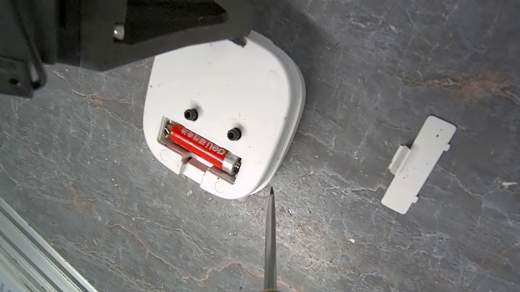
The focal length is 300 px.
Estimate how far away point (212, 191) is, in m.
0.205
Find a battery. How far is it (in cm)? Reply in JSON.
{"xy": [192, 141], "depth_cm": 19.3}
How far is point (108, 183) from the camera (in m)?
0.267
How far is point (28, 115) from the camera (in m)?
0.276
